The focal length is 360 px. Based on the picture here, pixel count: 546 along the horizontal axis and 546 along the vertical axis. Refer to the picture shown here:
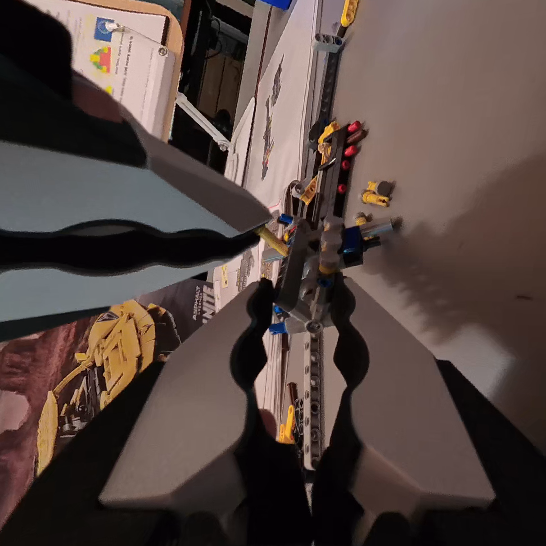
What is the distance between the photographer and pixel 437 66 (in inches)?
7.34

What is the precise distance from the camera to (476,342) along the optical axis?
12.2 cm

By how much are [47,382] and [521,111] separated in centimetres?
48.0

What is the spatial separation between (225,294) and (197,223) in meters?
0.322

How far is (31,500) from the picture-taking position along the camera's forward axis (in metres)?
0.061

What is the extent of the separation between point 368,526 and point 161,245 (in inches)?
5.61

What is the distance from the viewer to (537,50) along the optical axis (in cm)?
13.3

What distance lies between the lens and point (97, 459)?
0.223 feet

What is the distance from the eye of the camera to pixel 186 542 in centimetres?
5.3

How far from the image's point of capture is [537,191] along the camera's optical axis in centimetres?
11.7

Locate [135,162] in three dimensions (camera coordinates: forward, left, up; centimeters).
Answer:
(10.1, 3.5, 2.7)

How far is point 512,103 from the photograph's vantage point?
13.7 centimetres

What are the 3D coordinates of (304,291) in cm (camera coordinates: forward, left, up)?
(14.7, -1.4, -0.9)

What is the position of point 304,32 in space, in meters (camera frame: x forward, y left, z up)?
(0.408, -0.035, 0.237)

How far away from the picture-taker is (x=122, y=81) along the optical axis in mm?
552

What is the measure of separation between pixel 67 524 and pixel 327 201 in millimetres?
225
